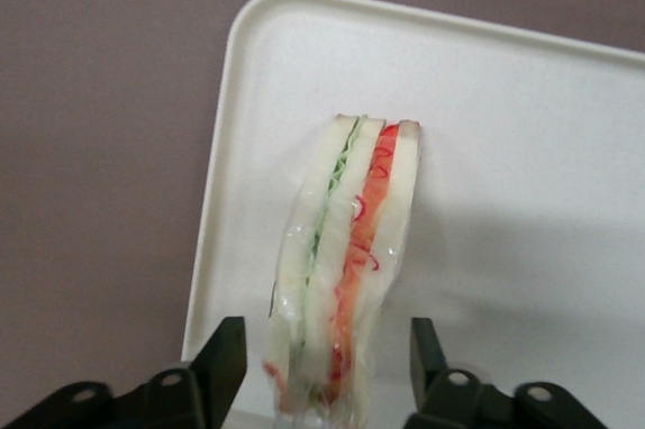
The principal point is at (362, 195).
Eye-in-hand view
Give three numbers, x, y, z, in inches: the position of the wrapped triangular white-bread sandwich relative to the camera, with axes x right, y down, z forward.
[-0.4, 1.1, 6.7]
